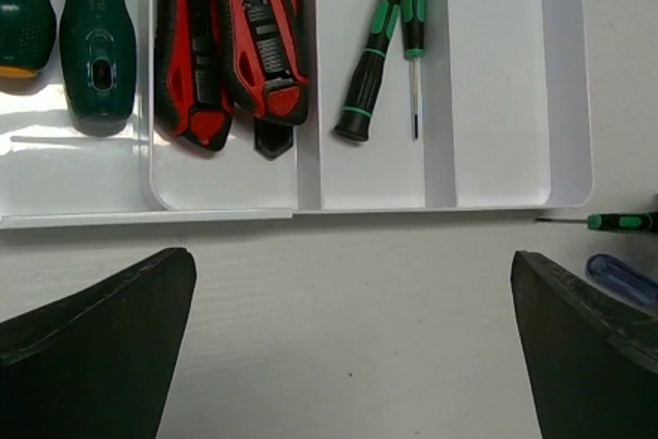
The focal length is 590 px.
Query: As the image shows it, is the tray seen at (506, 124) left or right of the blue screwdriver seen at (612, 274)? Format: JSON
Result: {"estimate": "left"}
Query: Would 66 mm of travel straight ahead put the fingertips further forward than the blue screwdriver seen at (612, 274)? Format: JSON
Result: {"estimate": false}
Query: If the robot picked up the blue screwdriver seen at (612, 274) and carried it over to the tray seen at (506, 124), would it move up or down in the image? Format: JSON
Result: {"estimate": "up"}
